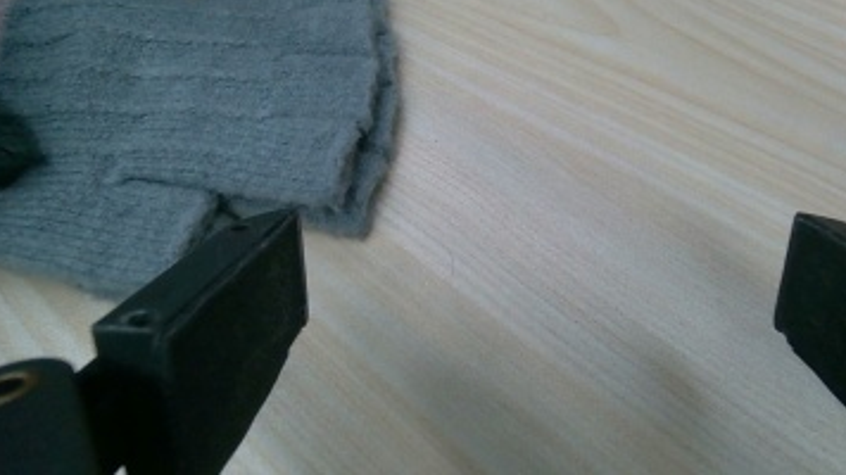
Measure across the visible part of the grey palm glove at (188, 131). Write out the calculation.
Actual size ~ 9.5 cm
Endpoints: (39, 140), (392, 119)
Size in pixels = sqrt((392 - 39)**2 + (140 - 119)**2) = 354 px
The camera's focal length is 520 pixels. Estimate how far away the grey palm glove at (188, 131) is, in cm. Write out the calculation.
Distance from the camera = focal length * actual size / size in pixels = 520 * 9.5 / 354 = 14.0 cm
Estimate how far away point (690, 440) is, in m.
0.113
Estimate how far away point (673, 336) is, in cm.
12.4
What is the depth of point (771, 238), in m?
0.137
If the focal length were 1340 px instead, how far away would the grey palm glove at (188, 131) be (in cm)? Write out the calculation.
Distance from the camera = focal length * actual size / size in pixels = 1340 * 9.5 / 354 = 36.0 cm
